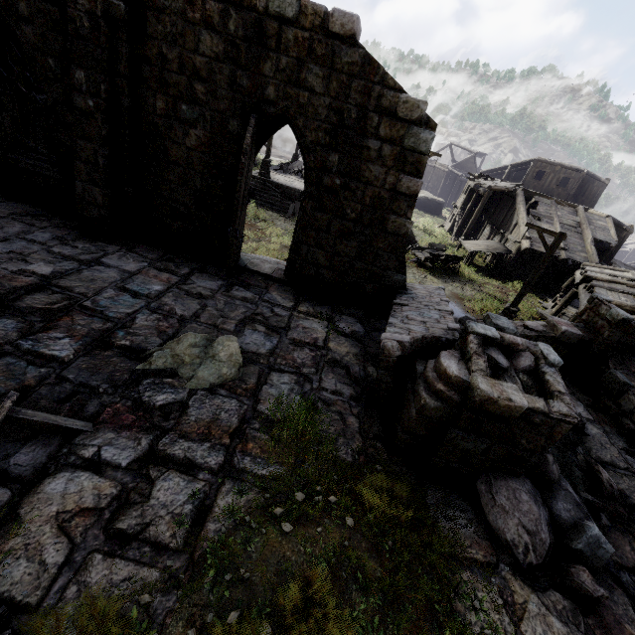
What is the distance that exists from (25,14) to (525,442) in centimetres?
1285

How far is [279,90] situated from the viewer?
276 inches

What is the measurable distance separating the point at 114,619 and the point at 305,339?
5097 millimetres

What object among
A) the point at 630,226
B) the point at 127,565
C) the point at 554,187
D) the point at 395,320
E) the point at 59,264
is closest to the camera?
the point at 127,565

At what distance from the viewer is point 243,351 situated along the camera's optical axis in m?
6.21

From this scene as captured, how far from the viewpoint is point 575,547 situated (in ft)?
14.0

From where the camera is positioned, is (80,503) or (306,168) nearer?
(80,503)

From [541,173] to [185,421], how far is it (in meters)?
50.5

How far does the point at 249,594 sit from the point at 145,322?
4.79 m

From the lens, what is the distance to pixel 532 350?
192 inches

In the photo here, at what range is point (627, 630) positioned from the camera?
3846mm

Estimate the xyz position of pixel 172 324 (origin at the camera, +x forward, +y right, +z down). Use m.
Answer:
(6.30, -2.87, 0.14)

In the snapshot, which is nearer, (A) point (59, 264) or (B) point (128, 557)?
(B) point (128, 557)

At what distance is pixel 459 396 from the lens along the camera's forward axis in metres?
4.46

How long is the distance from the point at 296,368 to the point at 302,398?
2.97ft

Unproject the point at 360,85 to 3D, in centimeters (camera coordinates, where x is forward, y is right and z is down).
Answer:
(675, 91, -491)

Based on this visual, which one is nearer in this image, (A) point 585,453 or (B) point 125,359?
(B) point 125,359

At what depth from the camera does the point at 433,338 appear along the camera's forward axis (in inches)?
222

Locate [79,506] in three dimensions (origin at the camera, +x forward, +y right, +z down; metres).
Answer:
(3.43, -2.56, 2.04)

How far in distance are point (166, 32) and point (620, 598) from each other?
1241 centimetres

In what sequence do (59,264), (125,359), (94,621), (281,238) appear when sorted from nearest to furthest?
(94,621) → (125,359) → (59,264) → (281,238)

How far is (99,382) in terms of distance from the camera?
4761 mm

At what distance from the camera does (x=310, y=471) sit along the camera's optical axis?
429cm
